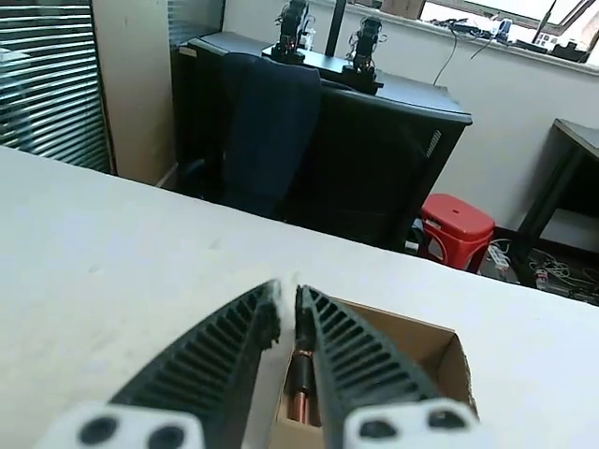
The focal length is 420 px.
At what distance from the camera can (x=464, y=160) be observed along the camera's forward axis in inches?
76.60

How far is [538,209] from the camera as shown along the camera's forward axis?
1905mm

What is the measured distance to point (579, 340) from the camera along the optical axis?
19.89 inches

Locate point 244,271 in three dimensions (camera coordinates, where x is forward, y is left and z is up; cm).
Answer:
(48.8, 7.4, -5.4)

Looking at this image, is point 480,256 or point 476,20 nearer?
point 480,256

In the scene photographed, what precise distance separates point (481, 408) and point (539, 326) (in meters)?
0.180

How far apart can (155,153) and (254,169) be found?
103.6cm

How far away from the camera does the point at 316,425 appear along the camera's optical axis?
0.334m

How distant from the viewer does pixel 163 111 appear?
149.9 centimetres

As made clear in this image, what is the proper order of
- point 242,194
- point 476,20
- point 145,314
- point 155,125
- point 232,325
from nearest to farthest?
point 232,325, point 145,314, point 242,194, point 155,125, point 476,20

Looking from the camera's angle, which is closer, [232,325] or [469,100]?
[232,325]

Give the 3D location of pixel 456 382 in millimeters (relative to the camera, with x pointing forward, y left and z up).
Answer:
(370, -129, -137)

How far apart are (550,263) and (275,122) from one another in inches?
74.43

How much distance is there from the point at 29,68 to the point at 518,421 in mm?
1099

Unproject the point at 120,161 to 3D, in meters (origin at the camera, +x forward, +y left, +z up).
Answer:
(1.307, 0.581, 0.196)

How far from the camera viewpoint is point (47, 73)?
3.198 ft

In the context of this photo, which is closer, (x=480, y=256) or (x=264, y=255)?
(x=264, y=255)

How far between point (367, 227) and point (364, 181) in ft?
0.420

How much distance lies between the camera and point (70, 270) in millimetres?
433

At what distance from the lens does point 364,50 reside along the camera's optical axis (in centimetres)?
117.9

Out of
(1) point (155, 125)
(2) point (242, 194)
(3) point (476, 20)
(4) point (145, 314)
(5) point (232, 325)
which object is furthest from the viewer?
(3) point (476, 20)

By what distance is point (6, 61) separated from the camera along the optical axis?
866 millimetres

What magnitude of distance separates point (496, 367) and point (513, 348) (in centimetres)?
4.6
